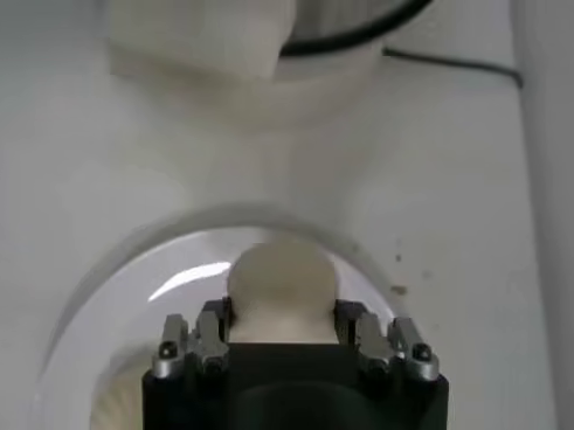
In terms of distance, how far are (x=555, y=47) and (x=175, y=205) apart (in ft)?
1.33

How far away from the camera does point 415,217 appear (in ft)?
1.28

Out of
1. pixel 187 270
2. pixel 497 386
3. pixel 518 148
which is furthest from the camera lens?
pixel 518 148

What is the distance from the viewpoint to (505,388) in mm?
380

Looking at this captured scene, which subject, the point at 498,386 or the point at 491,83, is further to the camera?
the point at 491,83

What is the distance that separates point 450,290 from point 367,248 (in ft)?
0.31

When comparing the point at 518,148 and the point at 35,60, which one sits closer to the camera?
the point at 35,60

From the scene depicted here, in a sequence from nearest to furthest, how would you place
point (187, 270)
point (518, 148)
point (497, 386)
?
point (187, 270), point (497, 386), point (518, 148)

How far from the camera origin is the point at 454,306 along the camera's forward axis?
384 millimetres

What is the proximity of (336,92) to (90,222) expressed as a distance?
26.8 centimetres

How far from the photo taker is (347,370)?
0.15 meters

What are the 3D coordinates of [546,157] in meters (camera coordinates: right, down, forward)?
(0.267, -0.060, 0.410)

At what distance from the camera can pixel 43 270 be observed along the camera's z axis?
1.041ft

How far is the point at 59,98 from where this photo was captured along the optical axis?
341 mm

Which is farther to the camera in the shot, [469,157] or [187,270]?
[469,157]

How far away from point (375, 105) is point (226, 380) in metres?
0.33

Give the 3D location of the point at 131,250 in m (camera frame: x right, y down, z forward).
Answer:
(-0.139, 0.032, 0.334)

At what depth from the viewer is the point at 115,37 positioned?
16.8 cm

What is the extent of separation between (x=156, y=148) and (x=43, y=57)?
0.14 metres

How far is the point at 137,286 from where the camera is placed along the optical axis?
1.026ft

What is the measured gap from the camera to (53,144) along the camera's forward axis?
33.4 centimetres

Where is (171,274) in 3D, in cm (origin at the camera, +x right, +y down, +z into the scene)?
(-9.9, 5.0, 32.2)

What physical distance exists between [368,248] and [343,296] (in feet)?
0.19
